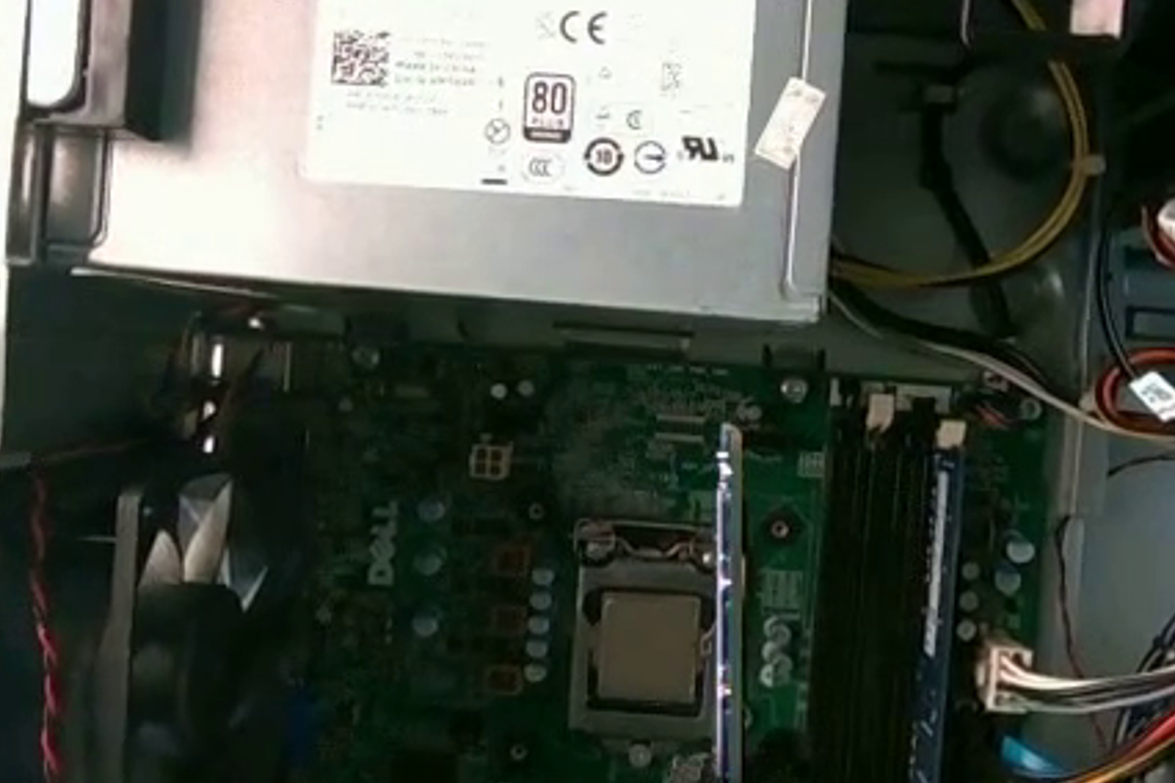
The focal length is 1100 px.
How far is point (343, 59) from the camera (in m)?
0.19
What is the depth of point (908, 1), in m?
0.31
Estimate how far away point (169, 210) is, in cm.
19.3
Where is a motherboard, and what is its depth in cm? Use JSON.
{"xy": [506, 660], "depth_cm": 33.5}
